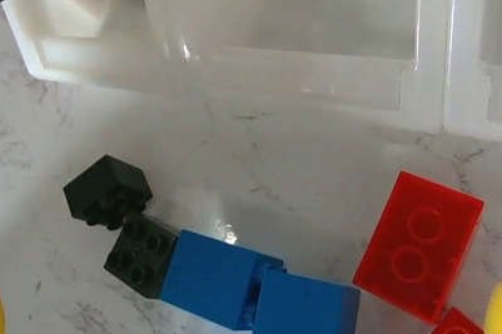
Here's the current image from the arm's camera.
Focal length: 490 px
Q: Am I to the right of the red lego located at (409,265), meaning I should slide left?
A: No
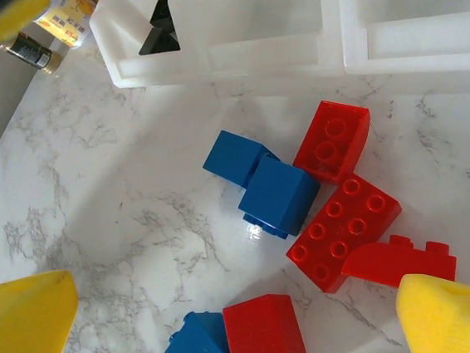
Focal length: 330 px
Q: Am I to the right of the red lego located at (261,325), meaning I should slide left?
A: No
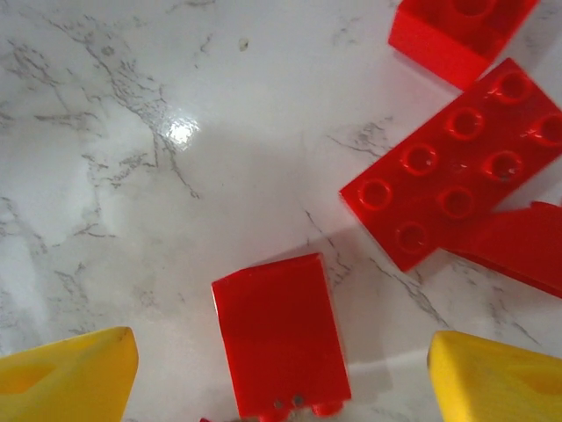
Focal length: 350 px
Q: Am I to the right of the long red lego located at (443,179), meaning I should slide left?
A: No
